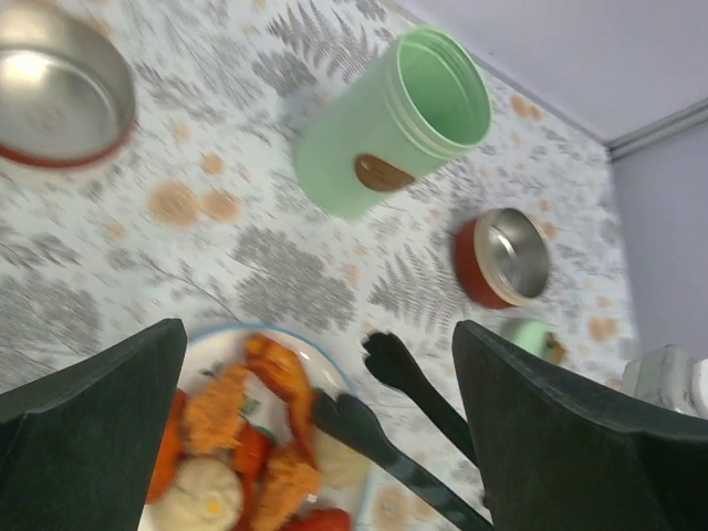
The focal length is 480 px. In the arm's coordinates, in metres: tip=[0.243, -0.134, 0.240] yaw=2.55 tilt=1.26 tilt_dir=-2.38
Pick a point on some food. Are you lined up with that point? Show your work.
Food: pixel (342, 464)
Where the gripper would land, going straight down: (138, 383)
Error right in the image: about 0.144 m
Error up in the image: about -0.055 m
Image right, in the arm's axes = (cos(yaw), sin(yaw)) = (cos(2.55), sin(2.55)) = (-0.830, 0.558)
Image up, in the arm's axes = (-sin(yaw), cos(yaw)) = (-0.558, -0.830)
Move = error right * image right + error up * image up = 0.144 * (-0.830, 0.558) + (-0.055) * (-0.558, -0.830) = (-0.089, 0.126) m
New position = tip + move = (0.243, -0.134) + (-0.089, 0.126) = (0.154, -0.008) m
Length of the move = sqrt((-0.089)^2 + 0.126^2) = 0.154 m
Lined up (within 0.02 m)? 0.154 >= 0.02, so no
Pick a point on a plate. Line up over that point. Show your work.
Plate: pixel (215, 349)
Where the gripper would land, going straight down: (138, 383)
Error right in the image: about 0.049 m
Error up in the image: about 0.027 m
Image right, in the arm's axes = (cos(yaw), sin(yaw)) = (cos(2.55), sin(2.55)) = (-0.830, 0.558)
Image up, in the arm's axes = (-sin(yaw), cos(yaw)) = (-0.558, -0.830)
Move = error right * image right + error up * image up = 0.049 * (-0.830, 0.558) + 0.027 * (-0.558, -0.830) = (-0.056, 0.005) m
New position = tip + move = (0.243, -0.134) + (-0.056, 0.005) = (0.187, -0.129) m
Length of the move = sqrt((-0.056)^2 + 0.005^2) = 0.056 m
Lined up before moving (within 0.02 m)? 0.056 >= 0.02, so no
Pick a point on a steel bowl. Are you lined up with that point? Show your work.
Steel bowl: pixel (35, 74)
Where the gripper would land, going straight down: (138, 383)
Error right in the image: about -0.102 m
Error up in the image: about 0.220 m
Image right, in the arm's axes = (cos(yaw), sin(yaw)) = (cos(2.55), sin(2.55)) = (-0.830, 0.558)
Image up, in the arm's axes = (-sin(yaw), cos(yaw)) = (-0.558, -0.830)
Move = error right * image right + error up * image up = -0.102 * (-0.830, 0.558) + 0.220 * (-0.558, -0.830) = (-0.038, -0.240) m
New position = tip + move = (0.243, -0.134) + (-0.038, -0.240) = (0.205, -0.374) m
Length of the move = sqrt((-0.038)^2 + (-0.240)^2) = 0.243 m
Lined up (within 0.02 m)? 0.243 >= 0.02, so no
